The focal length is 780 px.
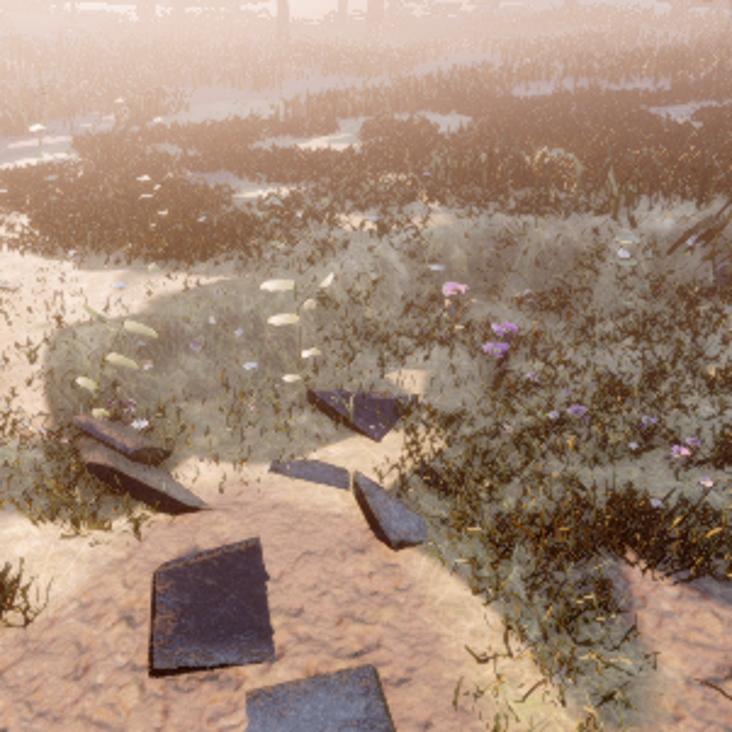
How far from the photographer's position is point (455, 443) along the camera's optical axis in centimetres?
975

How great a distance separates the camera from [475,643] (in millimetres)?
6927

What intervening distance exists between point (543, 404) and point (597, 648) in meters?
4.35

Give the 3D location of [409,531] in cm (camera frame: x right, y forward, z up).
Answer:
(40, 820, -170)

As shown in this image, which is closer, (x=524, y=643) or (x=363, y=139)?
(x=524, y=643)

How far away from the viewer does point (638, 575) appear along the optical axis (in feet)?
25.5

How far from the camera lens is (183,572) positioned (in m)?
7.54

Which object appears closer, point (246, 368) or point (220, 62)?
point (246, 368)

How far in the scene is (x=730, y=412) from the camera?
10625 mm

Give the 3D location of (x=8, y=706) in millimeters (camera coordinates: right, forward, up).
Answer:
(-2965, 6146, -2809)

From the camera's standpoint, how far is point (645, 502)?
8012 millimetres

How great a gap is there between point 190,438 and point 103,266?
5.14 meters

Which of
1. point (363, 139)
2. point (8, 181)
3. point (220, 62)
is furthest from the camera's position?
point (220, 62)

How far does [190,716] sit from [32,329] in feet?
23.0

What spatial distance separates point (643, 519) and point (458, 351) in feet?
14.8

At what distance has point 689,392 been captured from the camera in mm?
10949

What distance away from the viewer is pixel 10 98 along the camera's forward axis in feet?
112

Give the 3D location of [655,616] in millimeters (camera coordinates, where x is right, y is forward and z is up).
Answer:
(2480, 7275, -2193)

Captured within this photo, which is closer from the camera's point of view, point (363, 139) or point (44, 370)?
point (44, 370)

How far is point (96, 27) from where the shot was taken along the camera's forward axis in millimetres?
57399

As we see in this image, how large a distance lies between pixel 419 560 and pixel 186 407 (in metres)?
4.26

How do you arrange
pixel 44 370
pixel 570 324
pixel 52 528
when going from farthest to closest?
1. pixel 570 324
2. pixel 44 370
3. pixel 52 528

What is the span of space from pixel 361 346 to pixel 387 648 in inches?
242
